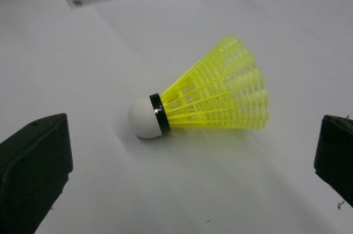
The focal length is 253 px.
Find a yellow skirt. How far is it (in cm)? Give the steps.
Position in the image: (222, 88)
Endpoints: (174, 82), (264, 82)
Size in the image = 264 - 174 = 90 px
Physical size ≈ 5.3 cm
Depth = focal length · physical size / size in the image = 253 · 5.3 / 90 = 14.9 cm
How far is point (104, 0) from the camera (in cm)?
26.3
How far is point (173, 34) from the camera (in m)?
0.244
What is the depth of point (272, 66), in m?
0.234
